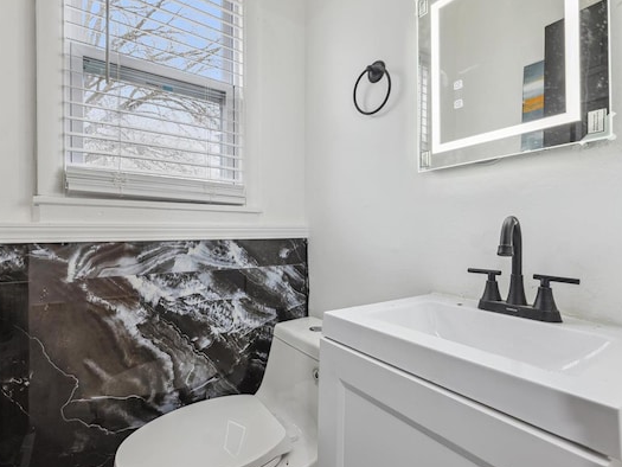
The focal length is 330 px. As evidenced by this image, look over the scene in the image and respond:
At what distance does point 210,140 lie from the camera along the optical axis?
131 cm

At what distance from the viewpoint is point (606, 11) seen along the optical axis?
0.73 meters

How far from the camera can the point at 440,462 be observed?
526mm

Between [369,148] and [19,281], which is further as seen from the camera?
[369,148]

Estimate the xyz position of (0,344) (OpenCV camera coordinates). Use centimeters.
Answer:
(-90, 32, 89)

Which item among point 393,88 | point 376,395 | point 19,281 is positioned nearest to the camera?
point 376,395

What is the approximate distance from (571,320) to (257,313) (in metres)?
1.01

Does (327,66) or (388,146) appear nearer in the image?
(388,146)

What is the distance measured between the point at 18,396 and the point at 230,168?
1014 mm

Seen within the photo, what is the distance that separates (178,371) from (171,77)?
3.64 feet

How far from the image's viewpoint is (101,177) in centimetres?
103

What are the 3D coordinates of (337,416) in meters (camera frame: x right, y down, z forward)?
(0.05, 0.40, 0.72)

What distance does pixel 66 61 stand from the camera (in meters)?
1.01

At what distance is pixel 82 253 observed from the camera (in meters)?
1.00

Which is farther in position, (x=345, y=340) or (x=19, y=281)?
(x=19, y=281)

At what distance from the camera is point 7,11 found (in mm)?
915

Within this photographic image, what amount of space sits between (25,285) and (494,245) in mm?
1344

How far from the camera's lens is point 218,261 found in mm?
1273

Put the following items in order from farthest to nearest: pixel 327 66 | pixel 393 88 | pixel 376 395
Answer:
pixel 327 66 → pixel 393 88 → pixel 376 395

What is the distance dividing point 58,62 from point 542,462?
1.47 m

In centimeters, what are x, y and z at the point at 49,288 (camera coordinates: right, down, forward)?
(-81, 17, 95)

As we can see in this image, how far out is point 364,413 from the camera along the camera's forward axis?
0.65m

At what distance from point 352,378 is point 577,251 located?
576 mm
